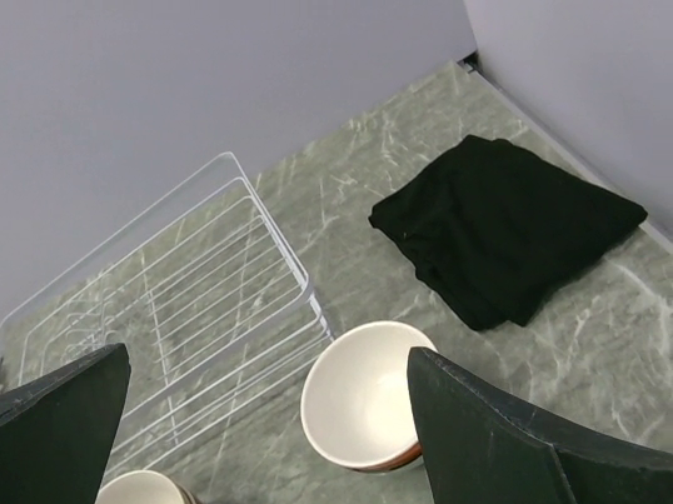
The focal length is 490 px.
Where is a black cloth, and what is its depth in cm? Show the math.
Position in the image: (495, 228)
Endpoints: (428, 284), (560, 169)
Apparent size = √((560 − 428)² + (284 − 169)²) = 175 px
Actual size ≈ 16.4 cm
Distance = focal length × actual size / apparent size = 490 × 16.4 / 175 = 45.9 cm
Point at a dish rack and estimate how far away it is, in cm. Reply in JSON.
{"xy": [202, 287], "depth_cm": 68.7}
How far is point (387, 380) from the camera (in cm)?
40.8
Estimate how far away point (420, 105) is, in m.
0.676
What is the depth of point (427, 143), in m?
0.620
